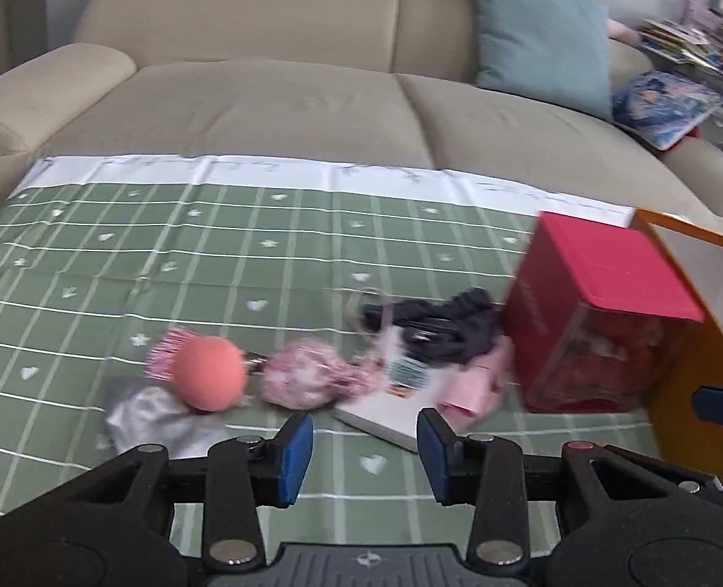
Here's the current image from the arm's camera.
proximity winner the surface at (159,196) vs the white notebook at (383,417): white notebook at (383,417)
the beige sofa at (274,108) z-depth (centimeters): 75
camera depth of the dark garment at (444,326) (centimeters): 36
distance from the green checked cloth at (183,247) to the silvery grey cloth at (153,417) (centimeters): 21
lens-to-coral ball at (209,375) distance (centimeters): 27
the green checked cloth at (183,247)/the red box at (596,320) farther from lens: green checked cloth
